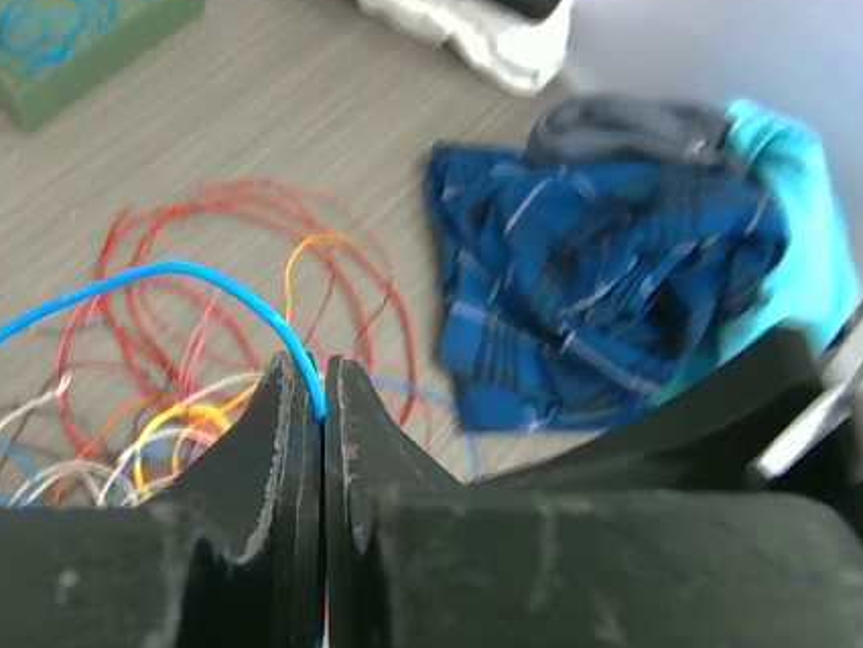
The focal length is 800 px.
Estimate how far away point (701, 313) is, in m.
0.550
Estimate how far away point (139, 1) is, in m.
0.674
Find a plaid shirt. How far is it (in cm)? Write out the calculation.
Position in the image: (589, 273)
Edges: (443, 288), (758, 288)
Span in the image = 758 - 443 = 315 px
True span ~ 21.7 cm
Depth = focal length * true span / span in the image = 800 * 21.7 / 315 = 55.1 cm
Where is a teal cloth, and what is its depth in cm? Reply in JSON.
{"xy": [811, 291], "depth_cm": 54.9}
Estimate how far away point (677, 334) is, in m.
0.557
